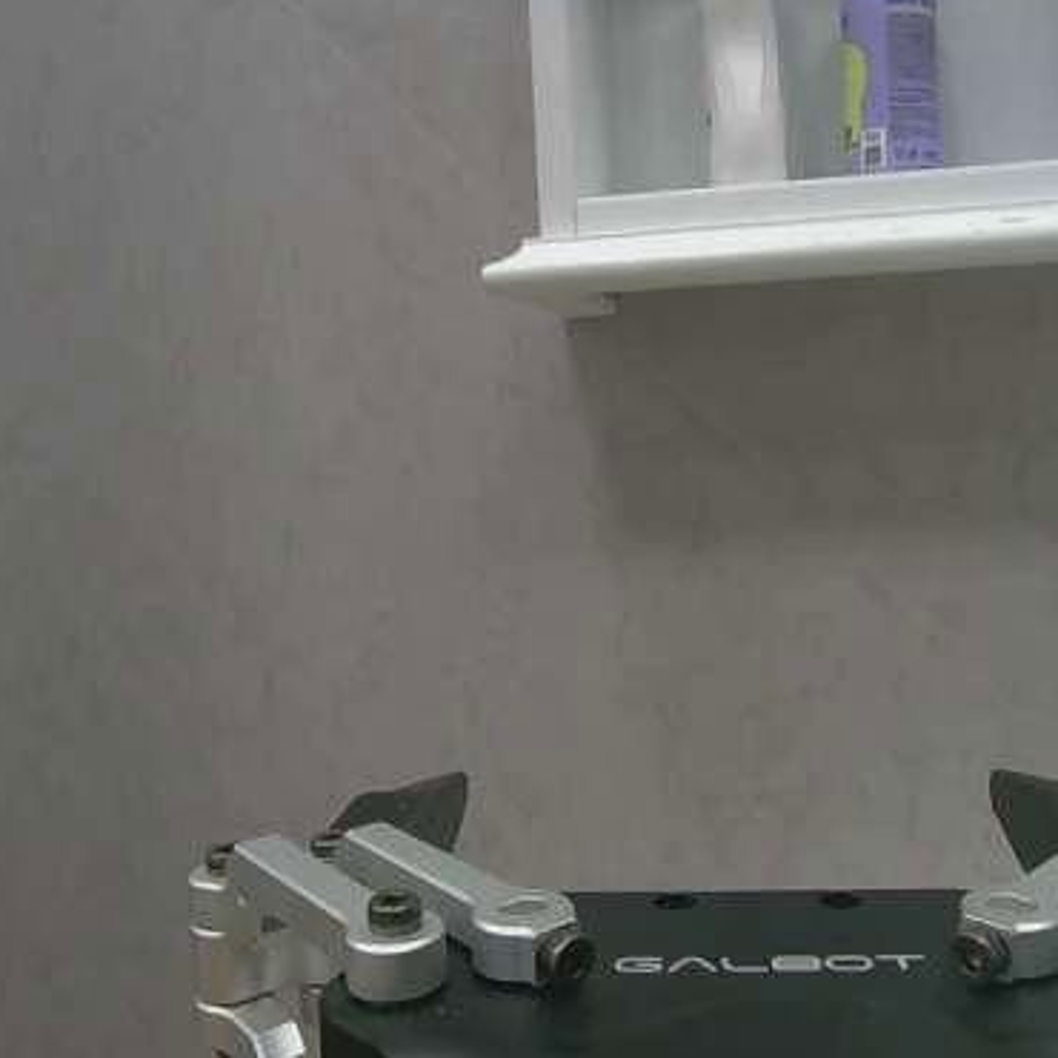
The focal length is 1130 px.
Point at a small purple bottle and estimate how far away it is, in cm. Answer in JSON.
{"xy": [887, 18], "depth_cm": 49.1}
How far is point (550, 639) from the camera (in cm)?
60.9
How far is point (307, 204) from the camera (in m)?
0.609
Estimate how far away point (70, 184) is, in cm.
63.0
